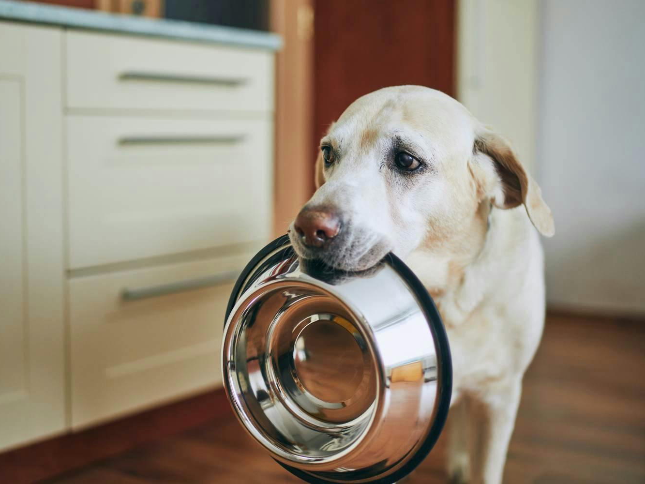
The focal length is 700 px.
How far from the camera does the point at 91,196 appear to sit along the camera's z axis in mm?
1515

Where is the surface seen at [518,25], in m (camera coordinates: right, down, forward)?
(0.83, -0.92, 2.96)

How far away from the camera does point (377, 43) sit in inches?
121

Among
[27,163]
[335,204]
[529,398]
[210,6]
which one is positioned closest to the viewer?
[335,204]

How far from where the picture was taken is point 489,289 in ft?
3.75

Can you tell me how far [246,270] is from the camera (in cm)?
102

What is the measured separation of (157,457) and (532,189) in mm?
1121

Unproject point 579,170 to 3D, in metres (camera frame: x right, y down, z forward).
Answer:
(1.14, -0.32, 3.10)

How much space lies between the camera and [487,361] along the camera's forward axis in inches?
46.1

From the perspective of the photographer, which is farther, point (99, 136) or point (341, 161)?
point (99, 136)

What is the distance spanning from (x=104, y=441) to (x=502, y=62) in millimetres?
2151

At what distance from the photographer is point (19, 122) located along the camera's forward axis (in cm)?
137

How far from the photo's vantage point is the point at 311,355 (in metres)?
1.06

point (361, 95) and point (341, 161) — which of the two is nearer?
point (341, 161)

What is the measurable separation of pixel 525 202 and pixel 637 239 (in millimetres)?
2224

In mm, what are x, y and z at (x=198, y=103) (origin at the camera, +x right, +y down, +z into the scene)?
(-303, -337, 1708)

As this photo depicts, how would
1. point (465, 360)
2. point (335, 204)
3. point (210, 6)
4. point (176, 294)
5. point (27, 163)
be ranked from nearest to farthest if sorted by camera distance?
point (335, 204), point (465, 360), point (27, 163), point (176, 294), point (210, 6)

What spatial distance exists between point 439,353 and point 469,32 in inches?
84.5

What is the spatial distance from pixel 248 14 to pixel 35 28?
3.76 feet

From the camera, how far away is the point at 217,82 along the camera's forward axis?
1.74 m

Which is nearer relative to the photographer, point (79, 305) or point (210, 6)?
point (79, 305)

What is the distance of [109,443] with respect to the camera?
1677mm

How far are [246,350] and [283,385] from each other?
9 cm
